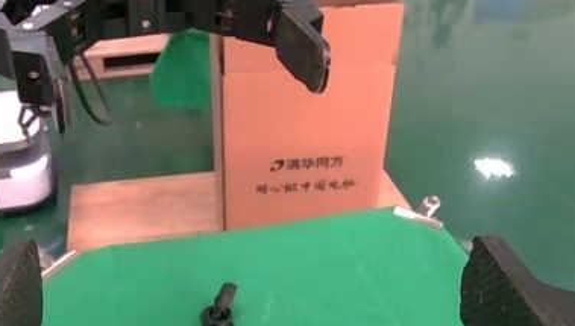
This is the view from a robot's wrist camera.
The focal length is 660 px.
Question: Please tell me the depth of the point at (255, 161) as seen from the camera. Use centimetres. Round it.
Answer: 168

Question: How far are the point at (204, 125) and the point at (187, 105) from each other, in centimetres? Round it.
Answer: 21

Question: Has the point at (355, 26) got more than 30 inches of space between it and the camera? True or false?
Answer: True

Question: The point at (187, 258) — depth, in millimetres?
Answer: 927

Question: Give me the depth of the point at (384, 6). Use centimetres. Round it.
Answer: 153

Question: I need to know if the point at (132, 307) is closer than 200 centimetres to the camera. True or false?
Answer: True

